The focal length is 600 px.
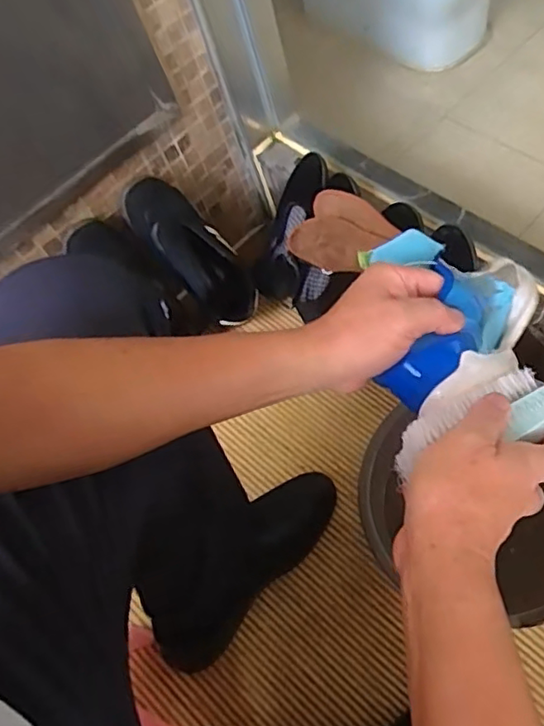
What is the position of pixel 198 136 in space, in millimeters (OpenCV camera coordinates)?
(-100, -348, 978)

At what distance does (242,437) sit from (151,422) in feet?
1.620

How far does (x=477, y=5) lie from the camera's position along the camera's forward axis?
3.836 feet

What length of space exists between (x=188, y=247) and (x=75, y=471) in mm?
576

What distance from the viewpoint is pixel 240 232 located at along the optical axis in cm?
116.3

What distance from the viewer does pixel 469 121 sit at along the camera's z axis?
1171mm

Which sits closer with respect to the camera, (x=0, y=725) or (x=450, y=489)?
(x=450, y=489)

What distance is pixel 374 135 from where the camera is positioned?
47.16 inches

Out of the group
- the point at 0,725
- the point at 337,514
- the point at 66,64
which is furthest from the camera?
the point at 337,514

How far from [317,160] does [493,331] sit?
0.533 metres

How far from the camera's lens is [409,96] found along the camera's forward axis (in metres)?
1.237

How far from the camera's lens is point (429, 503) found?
0.305m

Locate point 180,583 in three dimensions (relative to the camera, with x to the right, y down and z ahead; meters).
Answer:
(-0.090, 0.240, 0.674)

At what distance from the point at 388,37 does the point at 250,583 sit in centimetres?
114.9

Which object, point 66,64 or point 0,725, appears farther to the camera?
point 66,64

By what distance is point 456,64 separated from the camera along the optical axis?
127.6 centimetres

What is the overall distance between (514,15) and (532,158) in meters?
0.452

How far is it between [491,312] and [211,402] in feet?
0.807

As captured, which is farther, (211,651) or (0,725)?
(211,651)

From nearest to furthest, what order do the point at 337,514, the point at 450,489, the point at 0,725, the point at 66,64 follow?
the point at 450,489 → the point at 0,725 → the point at 66,64 → the point at 337,514

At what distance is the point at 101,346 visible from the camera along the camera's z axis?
0.419m

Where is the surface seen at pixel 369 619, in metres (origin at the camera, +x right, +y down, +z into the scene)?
(0.131, 0.331, 0.753)

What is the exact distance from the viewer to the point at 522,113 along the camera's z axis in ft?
3.748
